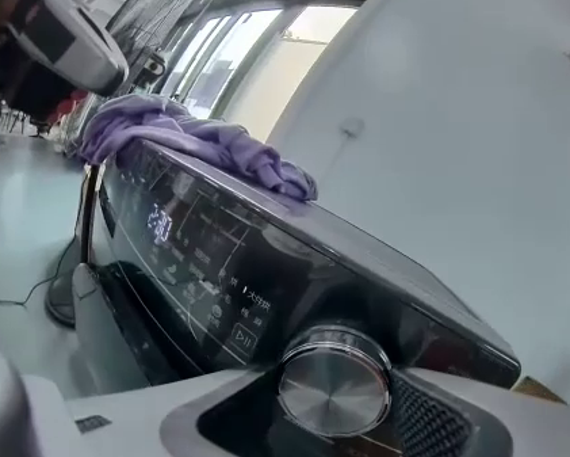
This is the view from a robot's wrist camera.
(1) What depth does the camera see the lit control panel near column 198, row 247 at? Give it in centimetres. Tell me briefly. Write none for anything that's not in the picture.
Solution: About 12.3 cm.
(2) Guess how far pixel column 190, row 265 is from the lens. Give it in centimetres. Tell me briefly.
Solution: It's roughly 12.4 cm from the lens.
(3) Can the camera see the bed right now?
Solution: no
(4) Could you estimate how much farther pixel column 446, row 182 is from the camera than pixel column 256, row 358? Give it in centimetres. Tell me briefly.
Solution: About 52.3 cm.
